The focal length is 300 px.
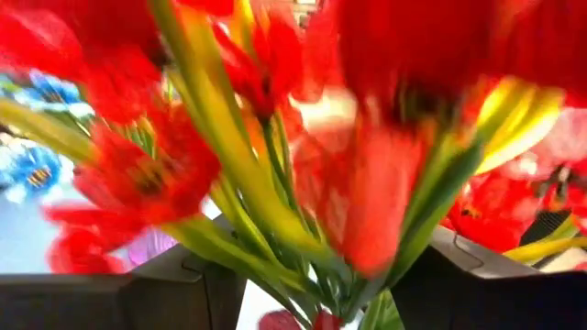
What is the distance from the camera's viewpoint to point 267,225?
0.237ft

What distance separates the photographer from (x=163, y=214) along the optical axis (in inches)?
2.80

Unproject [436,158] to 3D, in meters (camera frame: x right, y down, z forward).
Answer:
(0.031, -0.001, 0.064)

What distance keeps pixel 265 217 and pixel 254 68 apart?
0.034m

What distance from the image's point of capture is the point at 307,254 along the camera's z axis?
0.244 ft

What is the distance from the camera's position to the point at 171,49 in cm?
5.9

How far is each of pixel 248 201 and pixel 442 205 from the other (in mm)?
45

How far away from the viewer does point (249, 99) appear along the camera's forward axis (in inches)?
2.61

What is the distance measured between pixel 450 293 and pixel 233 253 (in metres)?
0.050

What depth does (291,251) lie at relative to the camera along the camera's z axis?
75 mm

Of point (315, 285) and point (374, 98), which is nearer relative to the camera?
point (374, 98)

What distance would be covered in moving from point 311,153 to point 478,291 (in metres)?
0.043

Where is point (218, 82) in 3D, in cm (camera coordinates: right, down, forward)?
(-1.6, -1.7, 6.2)

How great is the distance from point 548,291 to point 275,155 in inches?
2.13

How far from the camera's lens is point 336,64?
6.0cm

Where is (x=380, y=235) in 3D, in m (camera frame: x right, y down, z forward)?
(0.019, 0.016, 0.067)

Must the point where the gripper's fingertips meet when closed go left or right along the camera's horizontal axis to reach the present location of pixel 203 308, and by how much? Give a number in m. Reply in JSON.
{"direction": "left", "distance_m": 0.027}

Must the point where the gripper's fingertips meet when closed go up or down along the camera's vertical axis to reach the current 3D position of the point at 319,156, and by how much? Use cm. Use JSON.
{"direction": "up", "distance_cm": 2.0}

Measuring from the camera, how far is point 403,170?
63 mm

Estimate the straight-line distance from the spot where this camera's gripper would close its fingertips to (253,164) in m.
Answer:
0.049

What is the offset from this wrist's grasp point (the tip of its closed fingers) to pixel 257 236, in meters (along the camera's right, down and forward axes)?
(-0.020, 0.000, -0.034)

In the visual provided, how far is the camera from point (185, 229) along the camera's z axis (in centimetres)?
7.1
